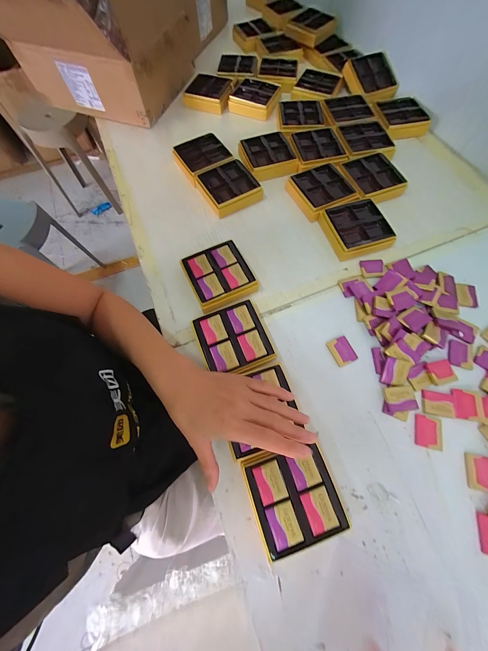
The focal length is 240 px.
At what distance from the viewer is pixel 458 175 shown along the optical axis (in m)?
0.488

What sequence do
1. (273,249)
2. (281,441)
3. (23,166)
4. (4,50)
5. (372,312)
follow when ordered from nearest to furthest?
(281,441) → (372,312) → (273,249) → (4,50) → (23,166)

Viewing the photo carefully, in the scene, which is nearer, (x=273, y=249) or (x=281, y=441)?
(x=281, y=441)

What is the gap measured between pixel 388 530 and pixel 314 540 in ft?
0.322

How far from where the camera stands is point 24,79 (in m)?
1.473

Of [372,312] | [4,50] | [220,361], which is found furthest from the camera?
[4,50]

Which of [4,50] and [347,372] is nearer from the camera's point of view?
[347,372]

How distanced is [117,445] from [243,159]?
555 mm

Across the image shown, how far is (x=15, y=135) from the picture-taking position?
162.1cm

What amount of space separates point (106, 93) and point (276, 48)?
0.488 metres

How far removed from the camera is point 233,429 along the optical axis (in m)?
0.238

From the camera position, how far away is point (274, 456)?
28.7cm

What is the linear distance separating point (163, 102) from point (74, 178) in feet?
4.773

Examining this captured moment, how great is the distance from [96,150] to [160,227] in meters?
1.920

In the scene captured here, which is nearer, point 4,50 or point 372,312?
point 372,312

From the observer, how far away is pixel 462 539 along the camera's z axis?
27.8 cm

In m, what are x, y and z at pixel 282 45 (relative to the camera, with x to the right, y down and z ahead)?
(0.107, -0.772, 0.660)

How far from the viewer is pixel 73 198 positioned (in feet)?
5.463

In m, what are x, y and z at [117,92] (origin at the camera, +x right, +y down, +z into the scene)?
(-0.279, -0.513, 0.529)

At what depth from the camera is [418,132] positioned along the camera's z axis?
0.532 metres

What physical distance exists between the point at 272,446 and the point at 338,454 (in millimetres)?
131

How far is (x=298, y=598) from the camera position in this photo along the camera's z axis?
0.861 feet

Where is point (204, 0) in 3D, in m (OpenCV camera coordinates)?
(-0.113, -0.929, 0.686)
